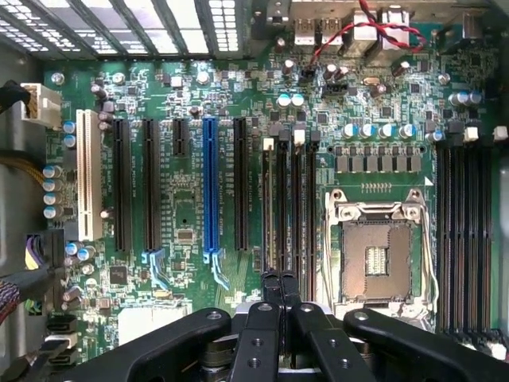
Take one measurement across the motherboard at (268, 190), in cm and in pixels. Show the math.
True span: about 27.1 cm
Edges: (45, 210), (436, 176)
Apparent span = sqrt((436 - 45)^2 + (210 - 176)^2) = 392 px
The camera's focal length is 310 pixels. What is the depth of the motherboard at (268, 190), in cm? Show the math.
Distance = focal length * true span / apparent span = 310 * 27.1 / 392 = 21.4 cm
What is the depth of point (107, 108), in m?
0.214
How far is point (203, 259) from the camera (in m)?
0.208
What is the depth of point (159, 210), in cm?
21.7
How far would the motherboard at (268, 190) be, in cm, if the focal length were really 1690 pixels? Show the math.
Distance = focal length * true span / apparent span = 1690 * 27.1 / 392 = 116.8 cm
